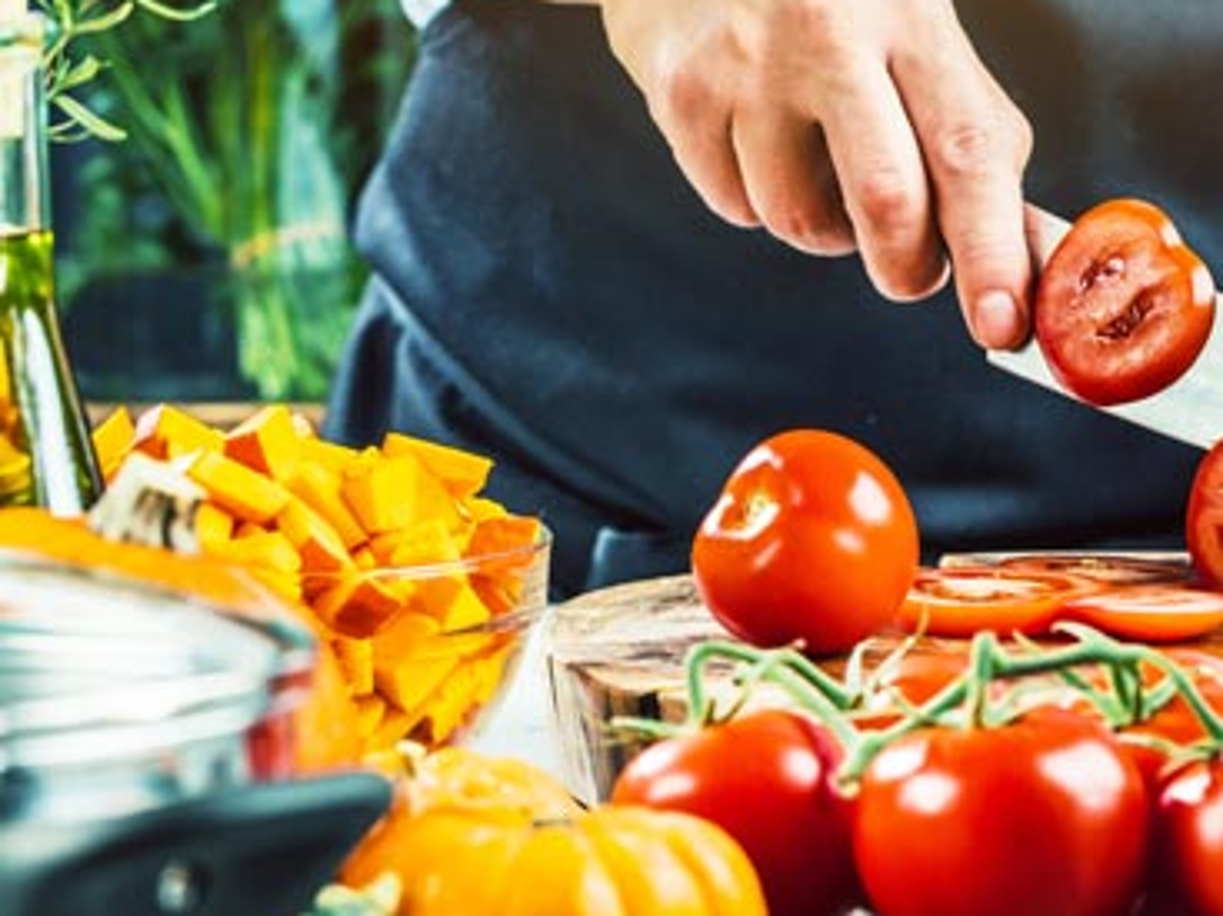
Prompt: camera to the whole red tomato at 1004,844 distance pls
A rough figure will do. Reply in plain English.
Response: It's about 99 centimetres away.

